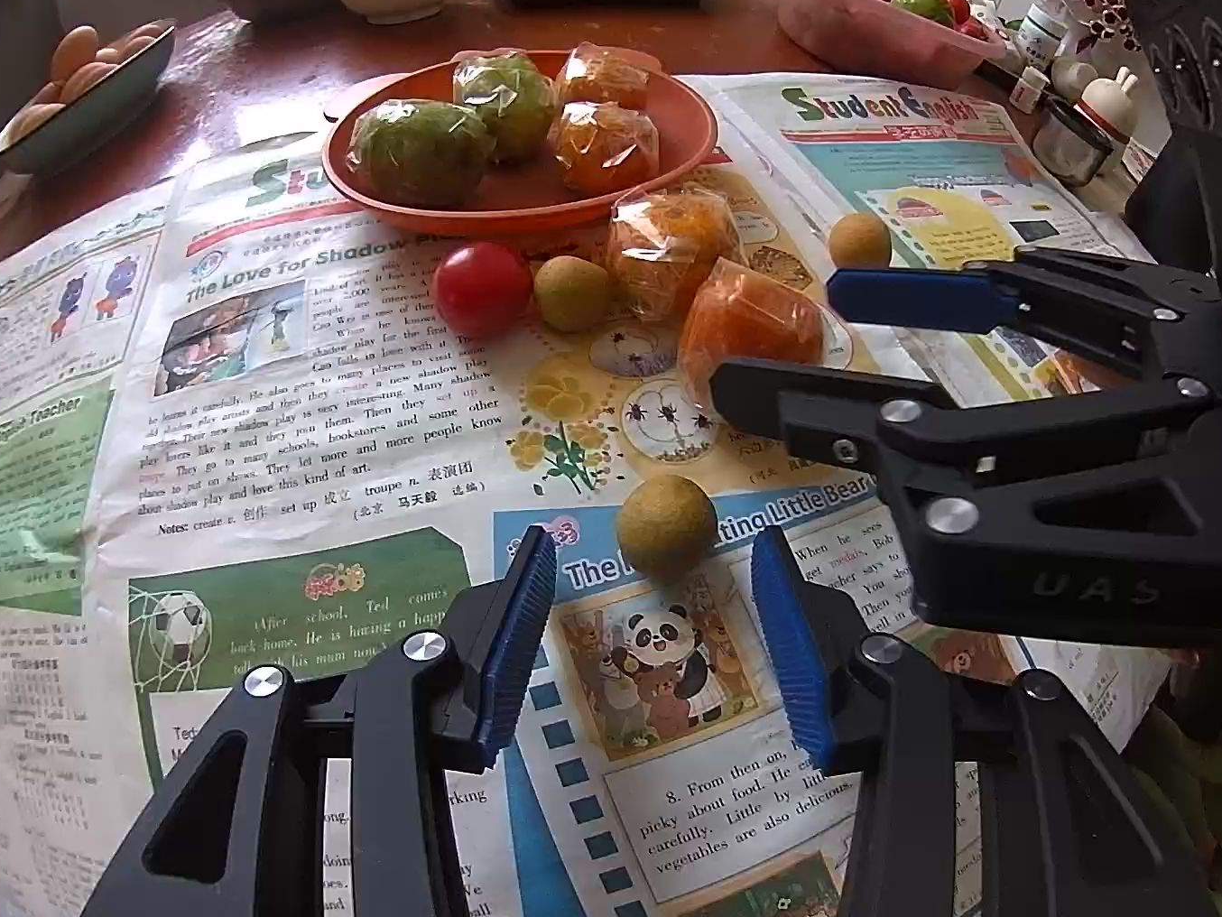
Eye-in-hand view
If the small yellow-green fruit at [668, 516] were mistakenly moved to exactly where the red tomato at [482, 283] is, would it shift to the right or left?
left
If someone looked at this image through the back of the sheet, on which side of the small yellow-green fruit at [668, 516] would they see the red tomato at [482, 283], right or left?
right
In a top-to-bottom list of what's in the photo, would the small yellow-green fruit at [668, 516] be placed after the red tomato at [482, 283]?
yes
